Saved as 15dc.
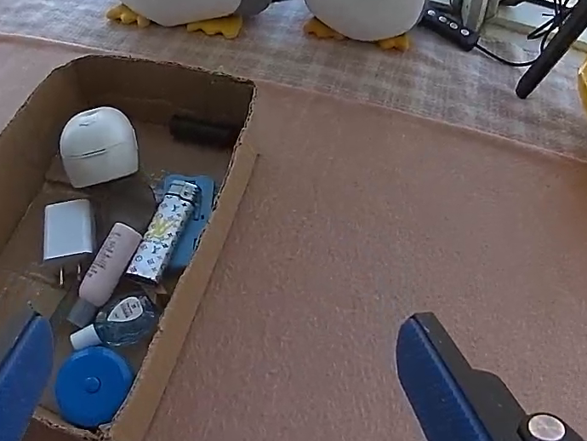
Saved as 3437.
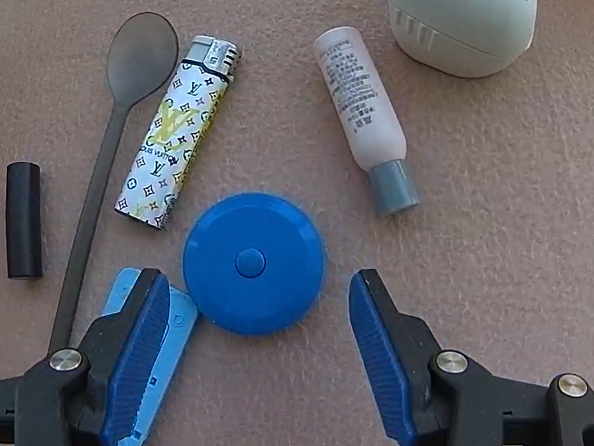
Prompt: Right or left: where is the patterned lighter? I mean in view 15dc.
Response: Left

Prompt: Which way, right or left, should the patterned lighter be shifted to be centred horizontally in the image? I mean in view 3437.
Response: Right

